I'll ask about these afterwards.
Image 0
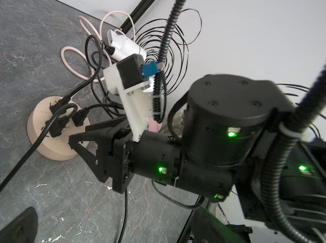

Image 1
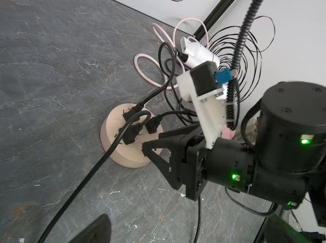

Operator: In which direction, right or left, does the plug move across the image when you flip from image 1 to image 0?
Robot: left
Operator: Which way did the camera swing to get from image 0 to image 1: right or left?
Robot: left
